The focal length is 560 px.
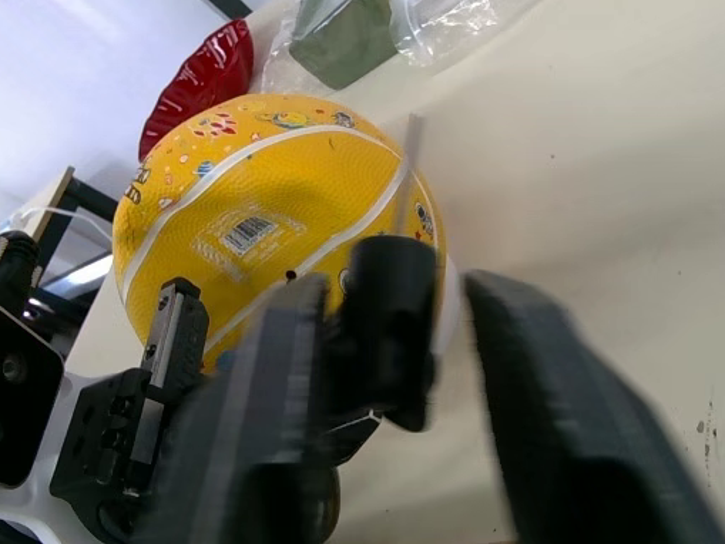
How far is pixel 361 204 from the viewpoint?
0.26 m

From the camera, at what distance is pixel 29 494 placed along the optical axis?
6.80 inches

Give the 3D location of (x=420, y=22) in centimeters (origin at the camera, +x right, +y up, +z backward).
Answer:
(4.3, 18.5, -40.8)

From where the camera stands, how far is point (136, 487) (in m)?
0.17

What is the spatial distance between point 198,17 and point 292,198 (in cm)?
91.5

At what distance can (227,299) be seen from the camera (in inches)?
10.88

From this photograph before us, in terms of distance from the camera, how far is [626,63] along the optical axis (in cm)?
30.3

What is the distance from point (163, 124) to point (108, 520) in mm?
727

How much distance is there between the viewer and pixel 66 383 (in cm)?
19.2

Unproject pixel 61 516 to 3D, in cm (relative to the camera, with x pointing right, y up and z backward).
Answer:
(-9.6, -7.8, -17.4)

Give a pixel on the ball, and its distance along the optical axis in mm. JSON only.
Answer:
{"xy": [269, 232], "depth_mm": 260}

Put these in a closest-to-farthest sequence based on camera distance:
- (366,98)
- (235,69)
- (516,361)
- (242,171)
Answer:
(516,361) < (242,171) < (366,98) < (235,69)

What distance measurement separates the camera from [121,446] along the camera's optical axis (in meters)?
0.17

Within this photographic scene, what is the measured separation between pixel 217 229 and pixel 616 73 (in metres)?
0.23

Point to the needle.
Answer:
(409,151)

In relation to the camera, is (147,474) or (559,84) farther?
(559,84)

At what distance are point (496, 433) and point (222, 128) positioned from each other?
0.21 metres

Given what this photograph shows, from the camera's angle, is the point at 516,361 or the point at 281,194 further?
the point at 281,194

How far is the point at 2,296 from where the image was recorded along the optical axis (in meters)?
0.17

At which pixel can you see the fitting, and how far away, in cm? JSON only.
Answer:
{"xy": [385, 325], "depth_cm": 9.3}
